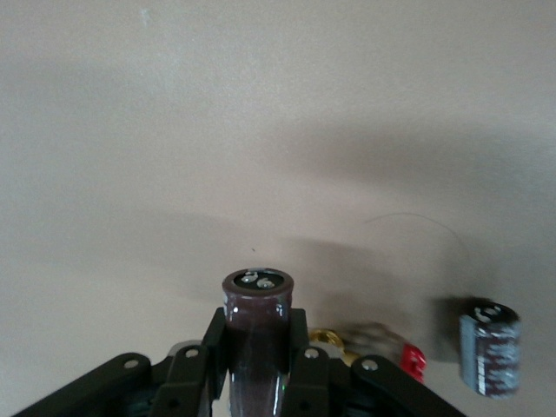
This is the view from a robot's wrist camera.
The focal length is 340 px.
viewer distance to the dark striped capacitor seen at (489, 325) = 18.5 centimetres.
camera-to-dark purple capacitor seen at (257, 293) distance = 13.0 centimetres.
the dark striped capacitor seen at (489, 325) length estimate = 5.4 centimetres.
